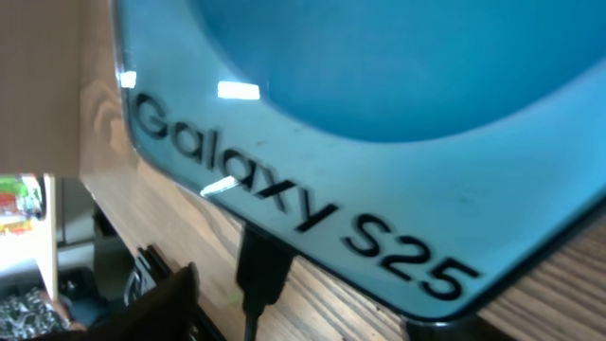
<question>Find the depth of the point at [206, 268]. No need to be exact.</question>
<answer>Roughly 0.33 meters from the viewpoint.</answer>
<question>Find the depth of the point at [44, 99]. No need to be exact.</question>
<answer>Roughly 0.59 meters from the viewpoint.</answer>
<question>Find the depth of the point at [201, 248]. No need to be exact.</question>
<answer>Roughly 0.33 meters from the viewpoint.</answer>
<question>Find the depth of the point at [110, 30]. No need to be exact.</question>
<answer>Roughly 0.47 meters from the viewpoint.</answer>
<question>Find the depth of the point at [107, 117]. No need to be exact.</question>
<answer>Roughly 0.51 meters from the viewpoint.</answer>
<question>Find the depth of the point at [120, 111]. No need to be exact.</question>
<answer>Roughly 0.47 meters from the viewpoint.</answer>
